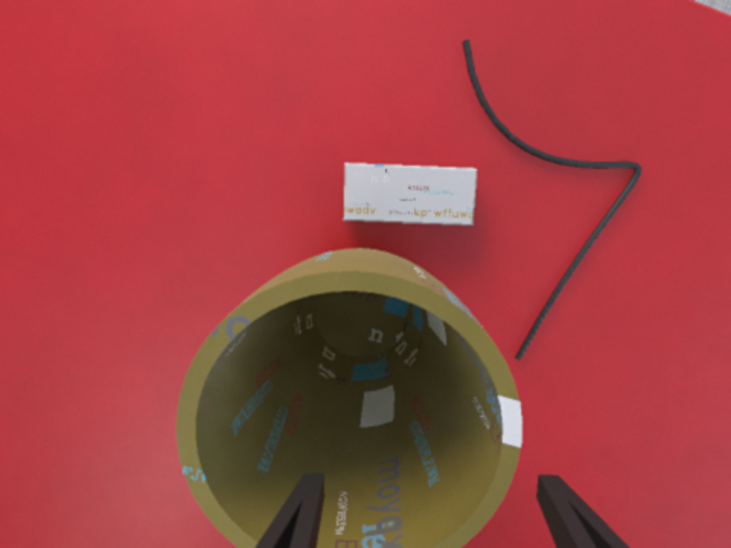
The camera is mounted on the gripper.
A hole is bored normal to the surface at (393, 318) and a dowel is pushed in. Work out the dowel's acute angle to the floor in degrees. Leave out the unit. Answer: 90
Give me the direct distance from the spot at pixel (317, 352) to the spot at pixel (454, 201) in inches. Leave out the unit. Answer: 4
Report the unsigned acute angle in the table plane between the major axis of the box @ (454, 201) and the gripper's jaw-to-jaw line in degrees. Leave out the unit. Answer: 2
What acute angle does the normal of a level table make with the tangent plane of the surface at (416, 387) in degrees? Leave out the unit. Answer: 11
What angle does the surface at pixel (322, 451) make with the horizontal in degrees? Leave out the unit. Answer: 83
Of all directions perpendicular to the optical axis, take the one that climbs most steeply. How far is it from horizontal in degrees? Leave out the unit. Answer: 12
